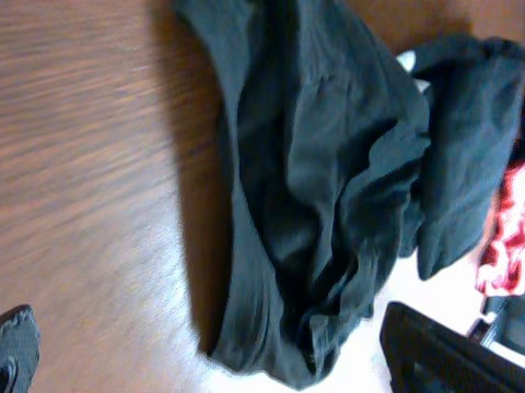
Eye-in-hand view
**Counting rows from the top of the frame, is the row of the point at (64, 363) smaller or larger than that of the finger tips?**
larger

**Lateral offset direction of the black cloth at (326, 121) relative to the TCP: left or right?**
right

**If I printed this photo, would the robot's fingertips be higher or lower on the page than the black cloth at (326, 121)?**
lower

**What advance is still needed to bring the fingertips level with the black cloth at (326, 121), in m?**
0.140

